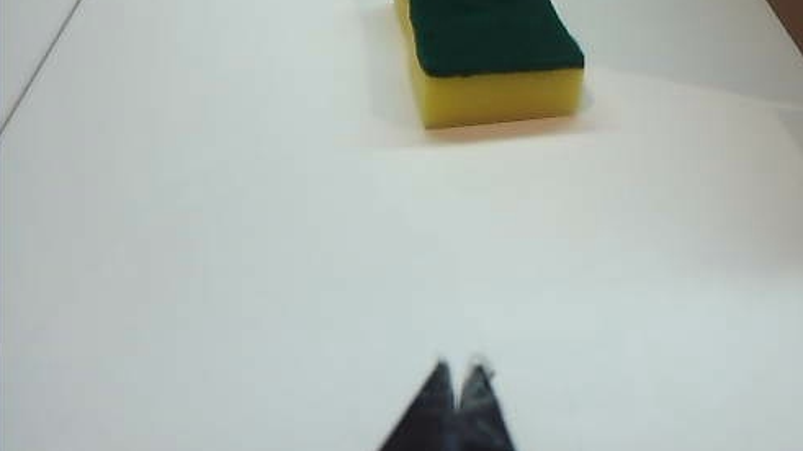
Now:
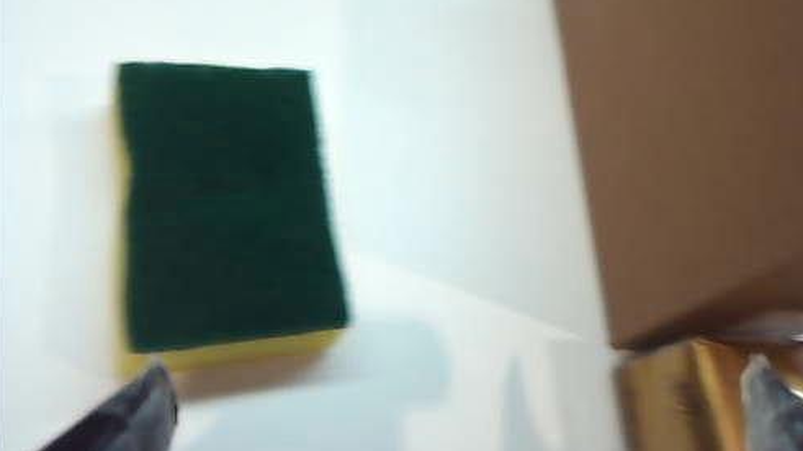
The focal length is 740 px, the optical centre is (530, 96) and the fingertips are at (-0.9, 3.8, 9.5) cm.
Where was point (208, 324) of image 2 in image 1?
[479, 63]
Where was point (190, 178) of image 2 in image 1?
[450, 0]
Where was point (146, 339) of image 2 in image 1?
[437, 69]
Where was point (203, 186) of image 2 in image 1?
[460, 4]
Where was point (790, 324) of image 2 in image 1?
out of view
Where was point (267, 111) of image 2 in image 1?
out of view
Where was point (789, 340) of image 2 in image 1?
out of view
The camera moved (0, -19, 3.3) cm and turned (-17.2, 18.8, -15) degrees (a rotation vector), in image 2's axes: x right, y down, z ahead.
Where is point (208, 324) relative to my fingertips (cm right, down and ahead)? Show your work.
Match in image 1: (479, 63)
Lens distortion: small
Corrected for the turn = (479, 63) rotated by (17.2, -18.8, 15) degrees = (253, -231)
Shift in y = -231 - 324 = -555 px
Pixels from centre = -231 - 96 = -327 px
Depth = (focal length * move down - pixels from centre * move ahead) / shift = (740 * (-19) - (-327) * 3.3) / (-555) = (-14060 - (-1079.1)) / (-555) = -12980.9 / (-555) = 23.4 cm
Right of the camera = (x - centre x) * depth / focal length = (208 - 530) * 23.4 / 740 = -10.2 cm
Down from the camera = (y - centre y) * depth / focal length = (324 - 96) * 23.4 / 740 = 7.2 cm
Offset = (right, down, depth) - fingertips = (-10.2, 7.2, 23.4) - (-0.9, 3.8, 9.5) = (-9.3, 3.4, 13.9) cm
Between the fingers? no
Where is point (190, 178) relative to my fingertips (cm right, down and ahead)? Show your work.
Match in image 1: (450, 0)
Lens distortion: small
Corrected for the turn = (450, 0) rotated by (17.2, -18.8, 15) degrees = (232, -322)
Shift in y = -322 - 178 = -500 px
Pixels from centre = -322 - 96 = -418 px
Depth = (focal length * move down - pixels from centre * move ahead) / shift = (740 * (-19) - (-418) * 3.3) / (-500) = (-14060 - (-1379.4)) / (-500) = -12680.6 / (-500) = 25.4 cm
Right of the camera = (x - centre x) * depth / focal length = (190 - 530) * 25.4 / 740 = -11.7 cm
Down from the camera = (y - centre y) * depth / focal length = (178 - 96) * 25.4 / 740 = 2.8 cm
Offset = (right, down, depth) - fingertips = (-11.7, 2.8, 25.4) - (-0.9, 3.8, 9.5) = (-10.8, -1.0, 15.9) cm
Between the fingers? no
